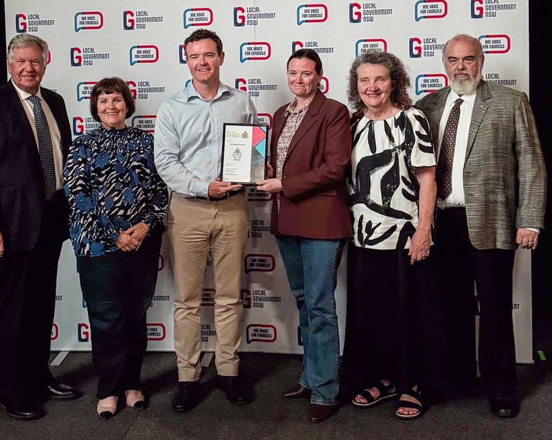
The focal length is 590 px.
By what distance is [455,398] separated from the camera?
9.41 feet

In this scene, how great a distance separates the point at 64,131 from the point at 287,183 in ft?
3.78

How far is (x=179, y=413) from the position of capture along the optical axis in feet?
8.98

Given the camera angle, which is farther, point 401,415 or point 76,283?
point 76,283

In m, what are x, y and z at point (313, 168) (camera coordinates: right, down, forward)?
(0.16, -0.23, 2.60)

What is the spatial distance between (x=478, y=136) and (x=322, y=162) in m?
0.71

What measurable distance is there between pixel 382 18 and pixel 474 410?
6.87ft

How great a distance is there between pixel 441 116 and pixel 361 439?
1.48m

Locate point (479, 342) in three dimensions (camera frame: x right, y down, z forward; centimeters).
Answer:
(93, 56, 273)

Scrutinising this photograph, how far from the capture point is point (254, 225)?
3.47m

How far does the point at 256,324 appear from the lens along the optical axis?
11.6 feet

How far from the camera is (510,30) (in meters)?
3.19

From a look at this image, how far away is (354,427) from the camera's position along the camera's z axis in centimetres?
258

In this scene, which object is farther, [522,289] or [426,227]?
[522,289]

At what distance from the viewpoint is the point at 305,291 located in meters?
2.71

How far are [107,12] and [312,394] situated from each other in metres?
2.42

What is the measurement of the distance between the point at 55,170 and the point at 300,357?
1.74 meters

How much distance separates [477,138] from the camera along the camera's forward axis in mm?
2629

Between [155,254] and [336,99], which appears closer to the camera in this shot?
[155,254]

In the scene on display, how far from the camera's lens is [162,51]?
11.2ft

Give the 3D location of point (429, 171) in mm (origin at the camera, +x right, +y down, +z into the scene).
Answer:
(662, -210, 2544)
